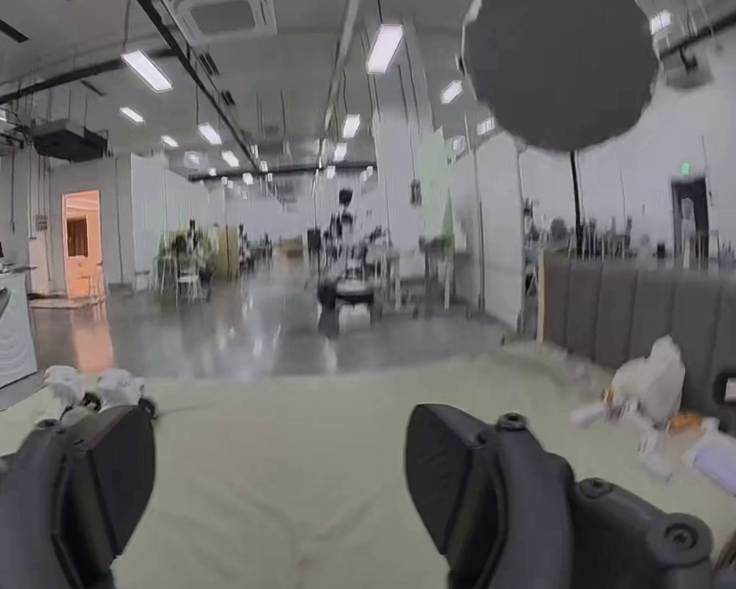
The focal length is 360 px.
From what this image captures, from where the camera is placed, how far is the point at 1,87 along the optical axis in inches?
143.49

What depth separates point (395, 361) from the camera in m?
2.829

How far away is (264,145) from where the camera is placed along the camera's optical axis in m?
7.740

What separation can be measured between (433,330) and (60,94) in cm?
821.1

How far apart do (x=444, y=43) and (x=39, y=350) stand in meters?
8.866

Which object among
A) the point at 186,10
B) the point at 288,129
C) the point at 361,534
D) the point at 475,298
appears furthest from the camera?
the point at 288,129

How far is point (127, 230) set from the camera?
5.903m

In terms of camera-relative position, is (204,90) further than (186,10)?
Yes

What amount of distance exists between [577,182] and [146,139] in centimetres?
805.4

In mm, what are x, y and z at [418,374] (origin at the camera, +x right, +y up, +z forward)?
(187, -289, 1271)

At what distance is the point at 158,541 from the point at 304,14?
724.5 centimetres

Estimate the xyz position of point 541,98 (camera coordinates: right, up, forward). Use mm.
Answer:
(745, 735, 1194)

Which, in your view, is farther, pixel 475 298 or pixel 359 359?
pixel 475 298

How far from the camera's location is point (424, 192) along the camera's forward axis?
4822 millimetres

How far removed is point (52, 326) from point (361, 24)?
7542 mm

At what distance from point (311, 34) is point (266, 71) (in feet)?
5.340

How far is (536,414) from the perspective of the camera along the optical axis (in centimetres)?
91.6

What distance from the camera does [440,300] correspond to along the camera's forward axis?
490.2 cm

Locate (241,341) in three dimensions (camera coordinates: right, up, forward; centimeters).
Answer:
(-123.6, -49.3, 336.1)

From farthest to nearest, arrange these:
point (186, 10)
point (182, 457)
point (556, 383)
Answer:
point (186, 10) → point (556, 383) → point (182, 457)

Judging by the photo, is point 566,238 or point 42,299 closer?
point 42,299

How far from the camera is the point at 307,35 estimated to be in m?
5.713

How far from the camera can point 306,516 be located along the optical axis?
580mm
